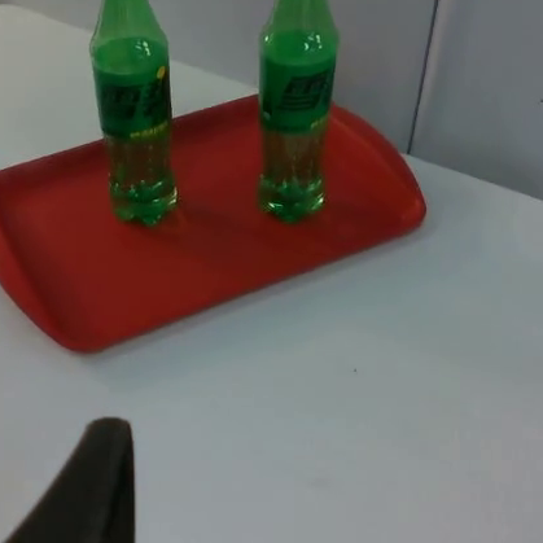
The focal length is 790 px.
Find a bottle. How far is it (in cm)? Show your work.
Pixel: (301, 38)
Endpoints: (260, 76), (333, 76)
Size in pixels = 333 − 260 = 73 px
Real size ≈ 5.6 cm
Distance = focal length × real size / size in pixels = 790 × 5.6 / 73 = 60.6 cm
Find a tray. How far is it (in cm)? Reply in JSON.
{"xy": [99, 280], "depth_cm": 65.8}
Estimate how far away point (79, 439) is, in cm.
54.2
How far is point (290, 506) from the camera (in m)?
0.496
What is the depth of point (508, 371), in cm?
56.9
